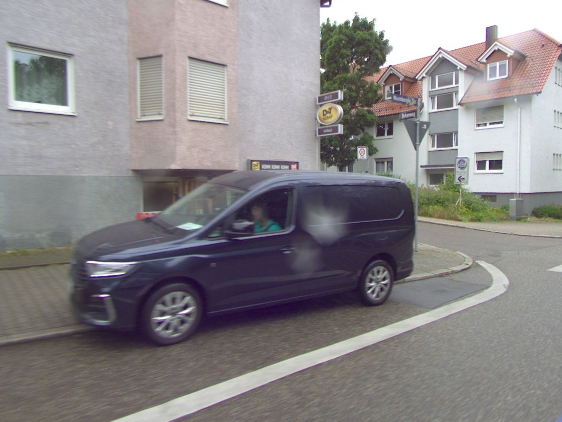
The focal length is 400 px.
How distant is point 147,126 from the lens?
362 inches

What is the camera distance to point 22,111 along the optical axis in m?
7.84

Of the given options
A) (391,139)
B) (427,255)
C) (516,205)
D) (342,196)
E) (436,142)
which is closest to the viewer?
(342,196)

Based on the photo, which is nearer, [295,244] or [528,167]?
[295,244]

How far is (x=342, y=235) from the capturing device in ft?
17.3

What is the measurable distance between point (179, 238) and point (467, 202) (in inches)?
699

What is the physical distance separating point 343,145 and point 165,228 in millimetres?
24444

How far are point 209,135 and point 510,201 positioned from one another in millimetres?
21497

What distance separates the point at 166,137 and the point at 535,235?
525 inches

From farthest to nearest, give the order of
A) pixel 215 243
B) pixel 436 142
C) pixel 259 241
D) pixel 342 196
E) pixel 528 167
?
pixel 436 142 > pixel 528 167 > pixel 342 196 > pixel 259 241 > pixel 215 243

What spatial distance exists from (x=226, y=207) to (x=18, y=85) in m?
6.61

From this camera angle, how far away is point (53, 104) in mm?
8310

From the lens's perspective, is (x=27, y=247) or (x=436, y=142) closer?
(x=27, y=247)

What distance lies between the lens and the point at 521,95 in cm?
2360

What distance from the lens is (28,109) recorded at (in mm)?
7922

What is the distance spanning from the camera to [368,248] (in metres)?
5.48

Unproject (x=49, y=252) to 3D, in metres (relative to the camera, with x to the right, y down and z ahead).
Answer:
(-4.85, 0.83, 8.31)

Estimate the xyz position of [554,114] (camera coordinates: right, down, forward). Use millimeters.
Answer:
(17331, -5899, 25732)

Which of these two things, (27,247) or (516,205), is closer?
(27,247)

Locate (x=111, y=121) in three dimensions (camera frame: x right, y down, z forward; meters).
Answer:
(-3.90, -1.97, 9.04)

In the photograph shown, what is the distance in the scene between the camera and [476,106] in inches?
1007

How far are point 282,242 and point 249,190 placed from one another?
710mm

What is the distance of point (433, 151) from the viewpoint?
28.1 m
